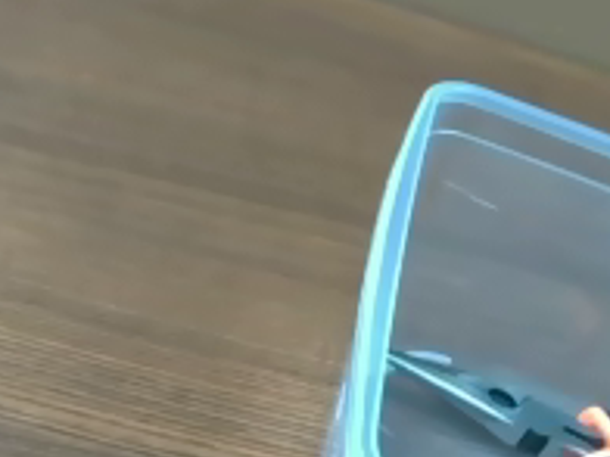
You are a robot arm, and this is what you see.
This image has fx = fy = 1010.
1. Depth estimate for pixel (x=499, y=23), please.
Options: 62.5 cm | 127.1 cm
62.5 cm
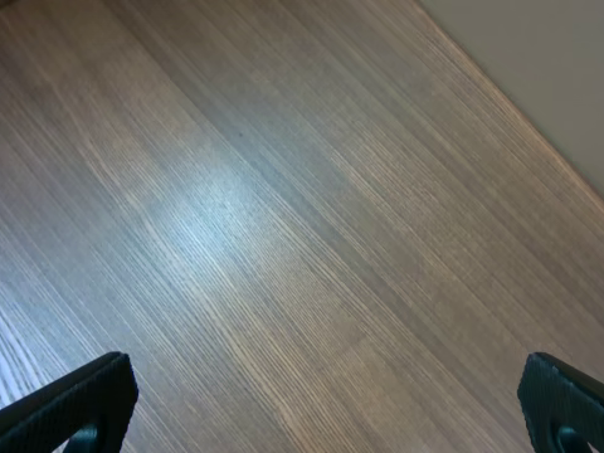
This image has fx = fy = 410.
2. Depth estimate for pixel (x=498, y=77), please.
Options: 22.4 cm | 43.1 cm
43.1 cm
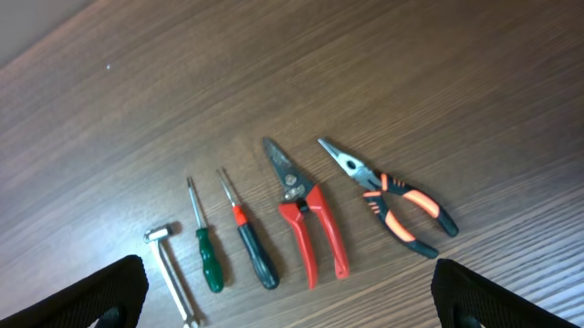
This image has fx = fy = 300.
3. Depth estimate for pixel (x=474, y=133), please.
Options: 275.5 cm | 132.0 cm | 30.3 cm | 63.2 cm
30.3 cm
